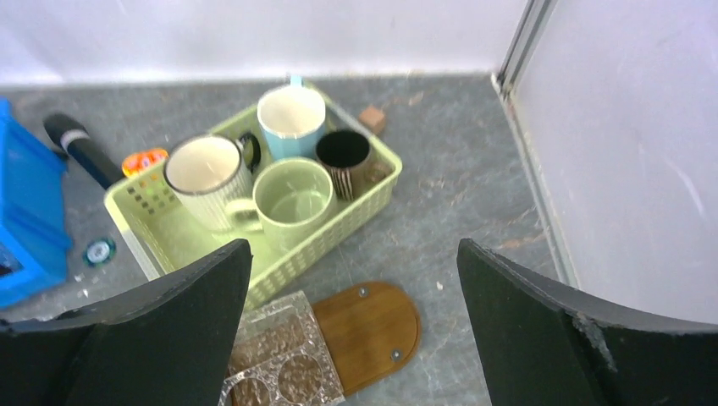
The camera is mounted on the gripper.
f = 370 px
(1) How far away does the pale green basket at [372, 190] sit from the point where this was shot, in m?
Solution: 0.418 metres
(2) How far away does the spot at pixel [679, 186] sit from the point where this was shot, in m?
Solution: 0.330 metres
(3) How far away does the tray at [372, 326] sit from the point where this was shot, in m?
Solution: 0.396 metres
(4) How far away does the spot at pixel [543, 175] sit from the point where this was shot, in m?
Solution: 0.531 metres
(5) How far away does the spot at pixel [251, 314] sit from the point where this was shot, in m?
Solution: 0.325 metres
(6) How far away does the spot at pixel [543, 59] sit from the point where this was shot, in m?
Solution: 0.559 metres
